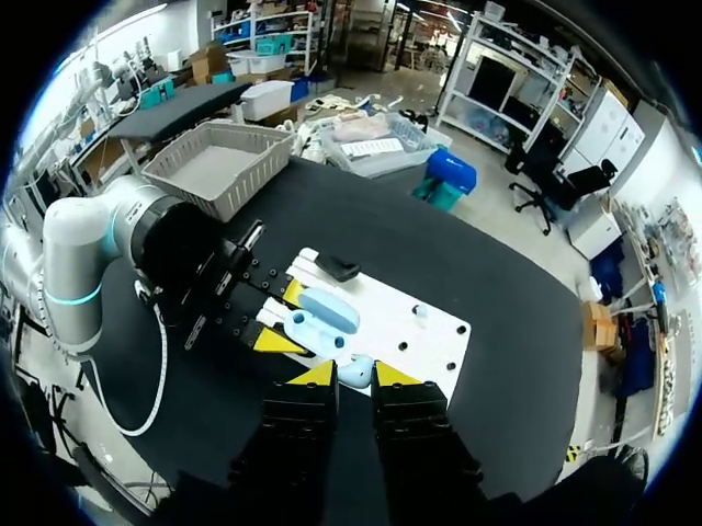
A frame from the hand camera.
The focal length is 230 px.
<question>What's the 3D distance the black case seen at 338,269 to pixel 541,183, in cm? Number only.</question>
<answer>256.0</answer>
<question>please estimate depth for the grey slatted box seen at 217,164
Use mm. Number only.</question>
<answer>469</answer>
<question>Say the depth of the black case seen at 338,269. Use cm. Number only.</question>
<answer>32.7</answer>
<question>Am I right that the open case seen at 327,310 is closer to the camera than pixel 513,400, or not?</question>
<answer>yes</answer>
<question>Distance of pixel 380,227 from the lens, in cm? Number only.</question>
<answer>41.5</answer>
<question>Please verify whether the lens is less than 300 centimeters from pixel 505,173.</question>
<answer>yes</answer>
